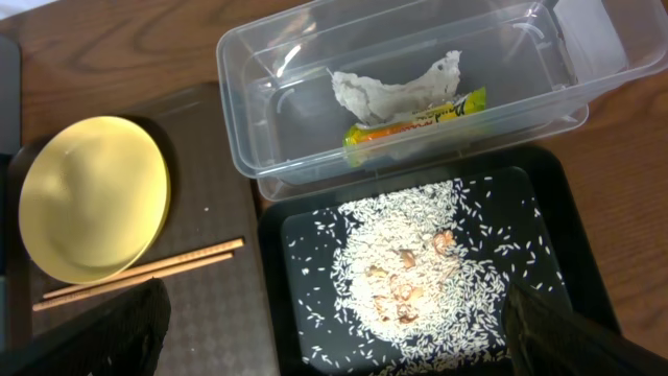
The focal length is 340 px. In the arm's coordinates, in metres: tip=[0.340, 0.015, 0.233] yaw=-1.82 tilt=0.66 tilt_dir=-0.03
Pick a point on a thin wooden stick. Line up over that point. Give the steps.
Thin wooden stick: pixel (233, 244)
Going straight down, the gripper lands at: (374, 275)
Error right in the image ~ -0.146 m
Error up in the image ~ 0.029 m
Image right, in the arm's axes = (cos(yaw), sin(yaw)) = (cos(-1.82), sin(-1.82)) = (-0.247, -0.969)
Image up, in the arm's axes = (-sin(yaw), cos(yaw)) = (0.969, -0.247)
Move = error right * image right + error up * image up = -0.146 * (-0.247, -0.969) + 0.029 * (0.969, -0.247) = (0.064, 0.134) m
New position = tip + move = (0.340, 0.015) + (0.064, 0.134) = (0.404, 0.149) m
Length of the move = sqrt(0.064**2 + 0.134**2) = 0.148 m
Lined up before moving (within 0.02 m)? 0.148 >= 0.02, so no
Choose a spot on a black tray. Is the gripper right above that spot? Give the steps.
Black tray: pixel (537, 165)
Going straight down, the gripper lands at: (374, 275)
Error right in the image ~ 0.151 m
Error up in the image ~ 0.099 m
Image right, in the arm's axes = (cos(yaw), sin(yaw)) = (cos(-1.82), sin(-1.82)) = (-0.247, -0.969)
Image up, in the arm's axes = (-sin(yaw), cos(yaw)) = (0.969, -0.247)
Move = error right * image right + error up * image up = 0.151 * (-0.247, -0.969) + 0.099 * (0.969, -0.247) = (0.059, -0.171) m
New position = tip + move = (0.340, 0.015) + (0.059, -0.171) = (0.399, -0.156) m
Length of the move = sqrt(0.059**2 + (-0.171)**2) = 0.181 m
Lined up (within 0.02 m)? 0.181 >= 0.02, so no
